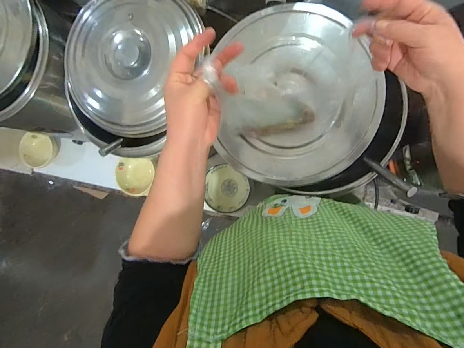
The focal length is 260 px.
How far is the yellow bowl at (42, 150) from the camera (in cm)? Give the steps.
Endpoints: (18, 150), (59, 150)
True size ≈ 17.6 cm
Size in pixels = 59 - 18 = 41 px
Distance = focal length × true size / size in pixels = 260 × 17.6 / 41 = 111.6 cm
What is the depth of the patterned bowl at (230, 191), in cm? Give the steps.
Endpoints: (226, 163), (226, 213)
True size ≈ 18.0 cm
Size in pixels = 213 - 163 = 50 px
Distance = focal length × true size / size in pixels = 260 × 18.0 / 50 = 93.6 cm
